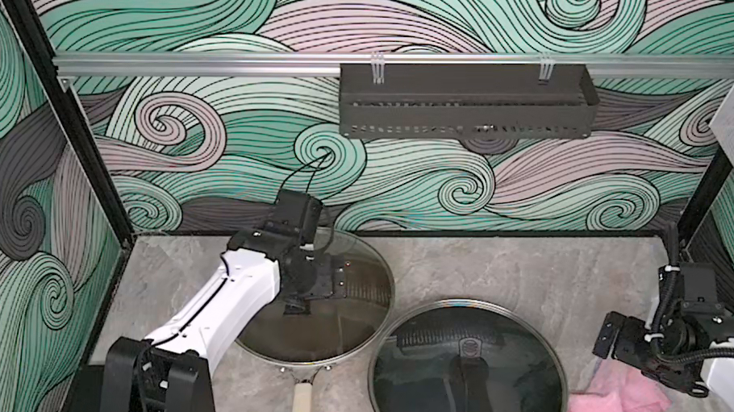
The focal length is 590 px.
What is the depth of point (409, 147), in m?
1.111
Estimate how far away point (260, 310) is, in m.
0.670
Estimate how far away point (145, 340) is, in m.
0.546
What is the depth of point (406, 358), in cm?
112.7
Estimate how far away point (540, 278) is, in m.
1.167
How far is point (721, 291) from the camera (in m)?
1.150
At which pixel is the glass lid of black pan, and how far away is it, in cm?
(467, 388), 106.2 cm
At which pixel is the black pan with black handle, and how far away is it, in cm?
(466, 390), 106.2 cm
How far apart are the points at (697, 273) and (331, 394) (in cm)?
58.4
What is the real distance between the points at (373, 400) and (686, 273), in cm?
46.1
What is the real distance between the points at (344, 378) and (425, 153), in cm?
45.5
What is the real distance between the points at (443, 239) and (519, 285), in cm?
18.7
